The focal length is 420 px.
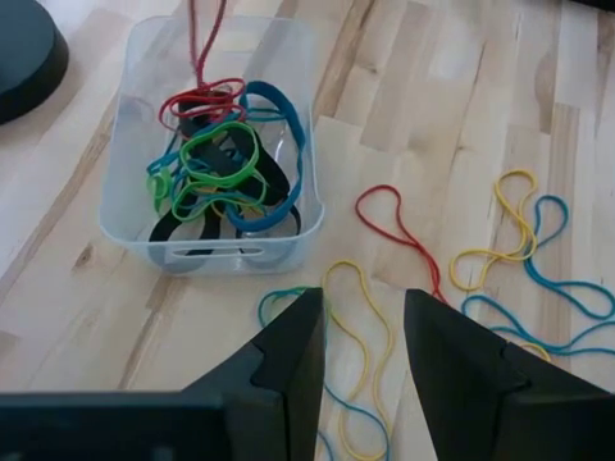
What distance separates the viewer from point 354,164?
14.65 inches

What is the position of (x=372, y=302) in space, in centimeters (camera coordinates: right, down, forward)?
(5.0, 5.6, 31.8)

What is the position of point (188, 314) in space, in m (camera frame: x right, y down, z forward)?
(-0.087, 0.062, 0.311)

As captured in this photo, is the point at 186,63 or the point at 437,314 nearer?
the point at 437,314

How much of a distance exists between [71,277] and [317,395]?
296mm

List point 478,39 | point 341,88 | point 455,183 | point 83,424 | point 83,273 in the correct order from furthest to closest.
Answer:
point 478,39 → point 341,88 → point 455,183 → point 83,273 → point 83,424

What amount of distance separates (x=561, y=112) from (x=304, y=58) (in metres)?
0.268

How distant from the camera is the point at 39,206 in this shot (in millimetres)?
344

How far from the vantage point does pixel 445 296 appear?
1.059ft

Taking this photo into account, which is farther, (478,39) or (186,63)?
(478,39)

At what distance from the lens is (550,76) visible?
1.407 feet

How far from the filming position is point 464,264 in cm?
33.4

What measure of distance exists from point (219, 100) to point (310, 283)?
17.9cm

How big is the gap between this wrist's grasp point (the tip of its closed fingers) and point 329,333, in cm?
20.7

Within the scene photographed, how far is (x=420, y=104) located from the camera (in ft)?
1.329

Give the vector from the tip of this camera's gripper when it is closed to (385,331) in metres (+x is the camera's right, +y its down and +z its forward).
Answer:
(0.043, 0.056, 0.201)

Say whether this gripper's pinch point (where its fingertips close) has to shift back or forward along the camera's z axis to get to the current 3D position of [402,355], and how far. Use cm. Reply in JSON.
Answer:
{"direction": "forward", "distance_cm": 19.3}

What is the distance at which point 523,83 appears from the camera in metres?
0.422

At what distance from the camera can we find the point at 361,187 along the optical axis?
0.363m

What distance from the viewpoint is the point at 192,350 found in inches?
11.80

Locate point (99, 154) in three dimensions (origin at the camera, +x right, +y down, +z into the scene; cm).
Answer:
(-18.0, -6.6, 36.9)

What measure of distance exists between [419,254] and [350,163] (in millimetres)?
103

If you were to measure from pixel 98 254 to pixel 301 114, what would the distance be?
0.213 m

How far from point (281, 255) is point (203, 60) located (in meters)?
0.230

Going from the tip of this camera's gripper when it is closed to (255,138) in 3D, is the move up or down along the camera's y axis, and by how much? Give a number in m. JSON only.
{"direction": "up", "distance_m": 0.089}

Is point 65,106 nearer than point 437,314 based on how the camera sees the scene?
No

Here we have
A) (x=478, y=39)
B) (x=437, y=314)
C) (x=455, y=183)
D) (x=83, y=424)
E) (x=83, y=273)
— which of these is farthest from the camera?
(x=478, y=39)
